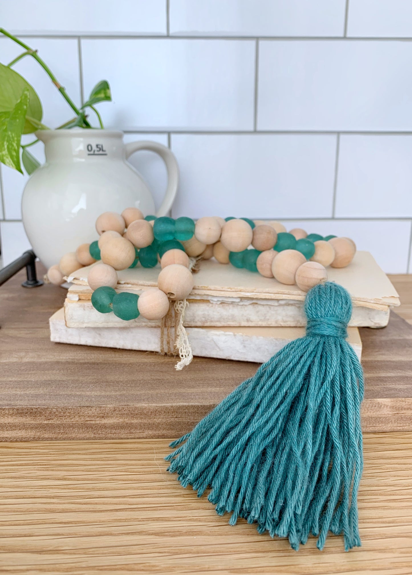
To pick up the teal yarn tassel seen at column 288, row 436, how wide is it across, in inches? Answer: 3.1 inches
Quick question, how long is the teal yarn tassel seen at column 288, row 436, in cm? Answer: 12.6 centimetres
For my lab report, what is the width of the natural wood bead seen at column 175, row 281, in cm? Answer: 2.1 centimetres
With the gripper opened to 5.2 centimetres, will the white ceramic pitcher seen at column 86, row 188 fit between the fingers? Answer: no
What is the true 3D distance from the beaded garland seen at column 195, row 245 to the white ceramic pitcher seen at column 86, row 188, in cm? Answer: 10.5 centimetres
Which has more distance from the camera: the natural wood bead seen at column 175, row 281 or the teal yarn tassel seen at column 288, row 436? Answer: the natural wood bead
